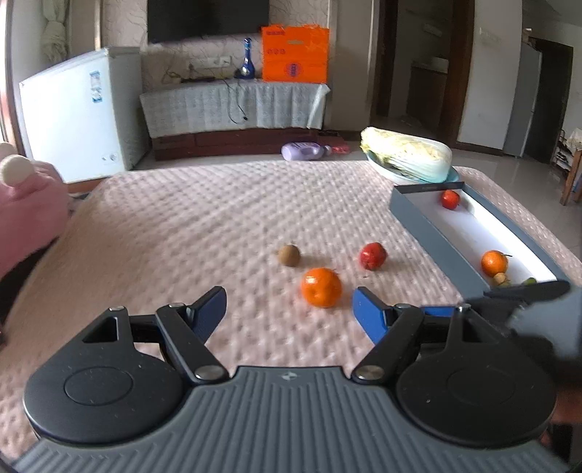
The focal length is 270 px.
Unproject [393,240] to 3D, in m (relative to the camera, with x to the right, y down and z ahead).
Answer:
(0.142, 0.017, 0.356)

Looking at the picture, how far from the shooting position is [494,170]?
6.762 feet

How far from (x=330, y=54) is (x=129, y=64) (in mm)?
1484

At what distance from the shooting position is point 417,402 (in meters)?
0.043

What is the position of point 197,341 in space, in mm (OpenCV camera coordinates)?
(-29, 36, 77)

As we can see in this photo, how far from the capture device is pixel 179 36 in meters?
1.526

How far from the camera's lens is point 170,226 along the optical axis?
0.366 meters

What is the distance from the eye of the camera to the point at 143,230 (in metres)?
0.355

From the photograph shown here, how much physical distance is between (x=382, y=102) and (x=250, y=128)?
2.251 m

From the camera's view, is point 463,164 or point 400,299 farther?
point 463,164

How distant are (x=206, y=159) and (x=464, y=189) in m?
1.645

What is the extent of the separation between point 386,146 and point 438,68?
2.878 meters

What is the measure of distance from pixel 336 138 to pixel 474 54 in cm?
171.6

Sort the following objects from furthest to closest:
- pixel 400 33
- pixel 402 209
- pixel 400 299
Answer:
pixel 400 33 → pixel 402 209 → pixel 400 299

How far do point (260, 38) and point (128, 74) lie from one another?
0.979 meters

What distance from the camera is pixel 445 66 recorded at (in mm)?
2207

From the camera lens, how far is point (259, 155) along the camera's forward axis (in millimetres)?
1794

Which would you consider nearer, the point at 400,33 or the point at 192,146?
the point at 192,146

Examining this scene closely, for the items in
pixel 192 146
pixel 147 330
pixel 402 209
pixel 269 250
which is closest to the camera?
pixel 147 330

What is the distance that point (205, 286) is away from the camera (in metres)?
0.283

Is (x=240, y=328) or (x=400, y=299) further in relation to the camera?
(x=400, y=299)

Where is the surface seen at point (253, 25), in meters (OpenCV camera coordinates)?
(-0.264, -1.470, 1.559)

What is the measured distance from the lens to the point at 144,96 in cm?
146.0
